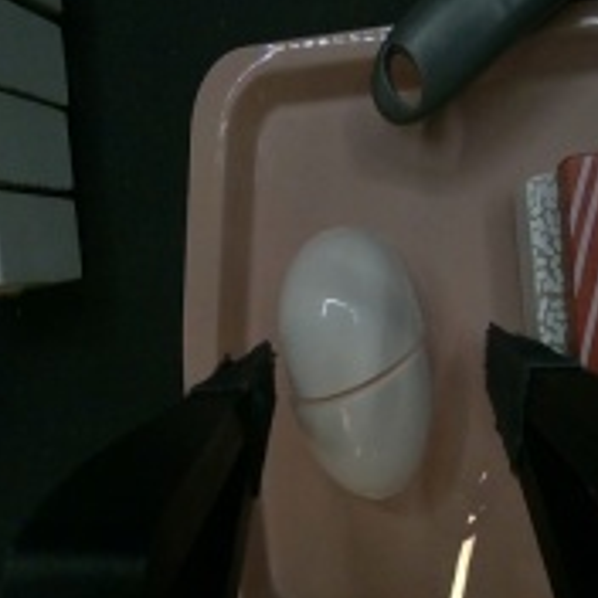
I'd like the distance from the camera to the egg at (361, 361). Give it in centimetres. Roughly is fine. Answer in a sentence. Along the camera's viewing axis, the egg at (361, 361) is 12 centimetres out.
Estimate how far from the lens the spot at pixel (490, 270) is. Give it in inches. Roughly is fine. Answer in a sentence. In camera coordinates, the spot at pixel (490, 270) has a depth of 6 inches.
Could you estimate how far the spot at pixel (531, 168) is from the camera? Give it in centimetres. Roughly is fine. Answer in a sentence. The spot at pixel (531, 168) lies at roughly 14 centimetres from the camera.
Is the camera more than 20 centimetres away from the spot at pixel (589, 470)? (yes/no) no
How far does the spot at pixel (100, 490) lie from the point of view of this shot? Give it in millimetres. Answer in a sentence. In camera coordinates, the spot at pixel (100, 490) has a depth of 84 millimetres.
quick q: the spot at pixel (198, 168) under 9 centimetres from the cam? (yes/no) no
